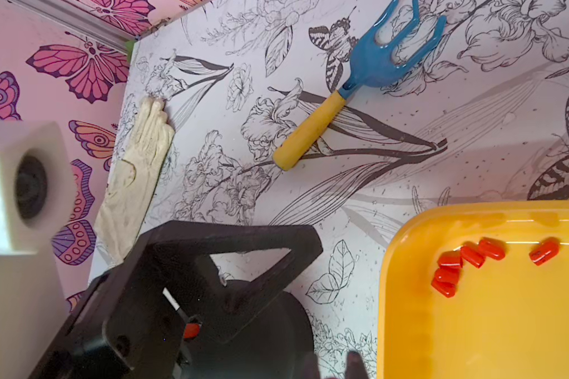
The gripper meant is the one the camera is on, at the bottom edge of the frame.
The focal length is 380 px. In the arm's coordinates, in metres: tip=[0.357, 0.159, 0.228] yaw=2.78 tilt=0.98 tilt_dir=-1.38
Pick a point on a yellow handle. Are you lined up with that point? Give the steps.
Yellow handle: pixel (301, 139)
Going straight down, the gripper lands at: (524, 328)
Offset right in the picture ≈ -0.190 m
Offset up in the picture ≈ 0.166 m
Picture right, in the arm's axes = (cos(yaw), sin(yaw)) = (cos(2.78), sin(2.78)) = (-0.935, 0.354)
Picture up, in the arm's axes = (-sin(yaw), cos(yaw)) = (-0.354, -0.935)
Move = offset right × picture right + offset up × picture up = -0.190 × (-0.935, 0.354) + 0.166 × (-0.354, -0.935) = (0.119, -0.222) m
New position = tip + move = (0.357, 0.159) + (0.119, -0.222) = (0.476, -0.063) m
Distance to move = √(0.119² + (-0.222)²) = 0.252 m
Lined up (within 0.02 m)? 0.252 ≥ 0.02, so no
